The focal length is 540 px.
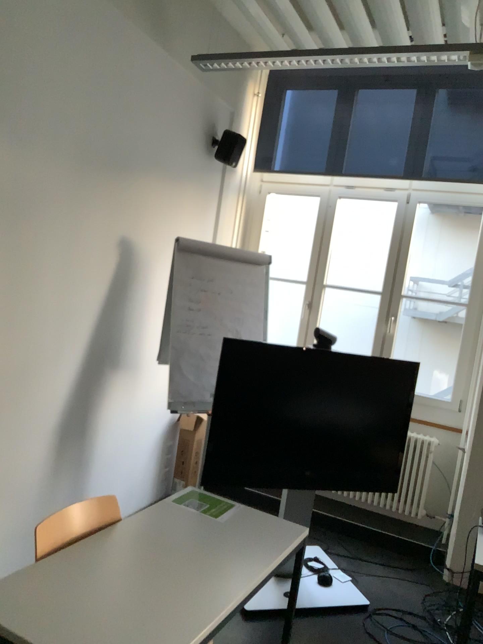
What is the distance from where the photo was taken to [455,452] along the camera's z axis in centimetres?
390

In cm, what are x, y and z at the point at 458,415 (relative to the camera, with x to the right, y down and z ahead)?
(161, 74, 400)

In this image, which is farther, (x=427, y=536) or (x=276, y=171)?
(x=276, y=171)

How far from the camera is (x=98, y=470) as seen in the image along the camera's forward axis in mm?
3357

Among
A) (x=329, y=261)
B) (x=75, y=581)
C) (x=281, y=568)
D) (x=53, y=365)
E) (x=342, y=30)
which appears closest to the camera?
(x=75, y=581)

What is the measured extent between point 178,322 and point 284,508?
49.6 inches

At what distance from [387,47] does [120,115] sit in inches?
58.7

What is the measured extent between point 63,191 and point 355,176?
229 centimetres

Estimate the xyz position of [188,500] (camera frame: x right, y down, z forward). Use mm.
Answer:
(-226, 806, 2342)

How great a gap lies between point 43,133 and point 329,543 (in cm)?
315

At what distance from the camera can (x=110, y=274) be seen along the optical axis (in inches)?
125

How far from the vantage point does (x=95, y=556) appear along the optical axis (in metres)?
1.77

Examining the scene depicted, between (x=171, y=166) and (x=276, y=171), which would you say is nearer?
(x=171, y=166)

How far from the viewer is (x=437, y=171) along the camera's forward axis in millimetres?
3859

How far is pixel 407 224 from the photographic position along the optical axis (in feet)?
13.7

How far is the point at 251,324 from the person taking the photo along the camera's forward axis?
3.62 m

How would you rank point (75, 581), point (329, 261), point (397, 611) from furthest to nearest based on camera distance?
point (329, 261) → point (397, 611) → point (75, 581)

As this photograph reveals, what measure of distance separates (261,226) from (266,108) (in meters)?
0.99

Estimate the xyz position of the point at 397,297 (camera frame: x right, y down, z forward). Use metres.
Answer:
(1.23, -0.14, 4.23)

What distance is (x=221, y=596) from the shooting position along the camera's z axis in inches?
65.0

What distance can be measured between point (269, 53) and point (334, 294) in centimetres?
198

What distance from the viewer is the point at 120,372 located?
11.4ft

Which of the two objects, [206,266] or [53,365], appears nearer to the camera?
[53,365]
